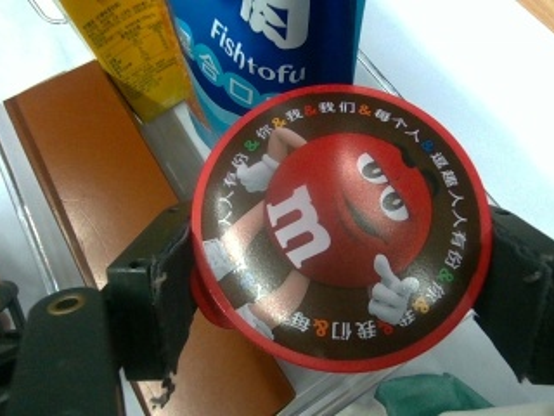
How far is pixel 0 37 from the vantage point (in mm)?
279

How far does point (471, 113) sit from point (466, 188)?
193mm

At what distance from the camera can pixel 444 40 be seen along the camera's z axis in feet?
0.874

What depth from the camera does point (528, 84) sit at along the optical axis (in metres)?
0.250

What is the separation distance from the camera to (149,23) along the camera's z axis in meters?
0.190

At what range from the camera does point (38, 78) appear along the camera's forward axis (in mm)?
264

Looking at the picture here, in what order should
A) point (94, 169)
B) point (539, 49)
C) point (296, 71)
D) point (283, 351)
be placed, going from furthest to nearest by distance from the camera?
point (539, 49), point (94, 169), point (296, 71), point (283, 351)

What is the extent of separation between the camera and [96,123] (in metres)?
0.179

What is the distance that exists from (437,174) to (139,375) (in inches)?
2.90

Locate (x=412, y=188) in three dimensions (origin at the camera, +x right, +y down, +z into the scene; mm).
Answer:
(30, -4, 82)

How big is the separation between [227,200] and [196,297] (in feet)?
0.076

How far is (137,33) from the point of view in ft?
0.622

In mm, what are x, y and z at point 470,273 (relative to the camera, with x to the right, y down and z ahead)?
(41, 14, 78)

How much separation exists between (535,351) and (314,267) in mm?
44

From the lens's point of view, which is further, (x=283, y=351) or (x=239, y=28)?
(x=239, y=28)

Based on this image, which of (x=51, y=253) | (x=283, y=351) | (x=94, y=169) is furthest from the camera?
(x=51, y=253)

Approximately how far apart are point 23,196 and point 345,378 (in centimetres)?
21.3

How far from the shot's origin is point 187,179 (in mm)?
234

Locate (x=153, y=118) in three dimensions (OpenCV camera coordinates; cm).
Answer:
(-7.9, -5.7, 24.3)

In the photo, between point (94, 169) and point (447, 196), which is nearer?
point (447, 196)

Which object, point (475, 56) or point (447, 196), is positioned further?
point (475, 56)

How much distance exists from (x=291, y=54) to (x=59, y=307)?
8.1 centimetres

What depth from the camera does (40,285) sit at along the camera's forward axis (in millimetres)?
214
